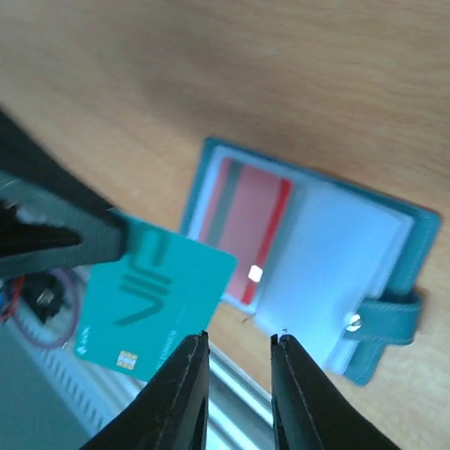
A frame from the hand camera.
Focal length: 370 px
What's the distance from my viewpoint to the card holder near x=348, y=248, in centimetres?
19.5 centimetres
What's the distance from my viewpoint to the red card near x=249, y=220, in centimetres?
23.4 centimetres
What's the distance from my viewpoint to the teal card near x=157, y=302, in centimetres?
15.4 centimetres
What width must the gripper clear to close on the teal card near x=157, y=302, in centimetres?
5.4 centimetres
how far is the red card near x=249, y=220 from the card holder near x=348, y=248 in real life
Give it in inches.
2.6 inches
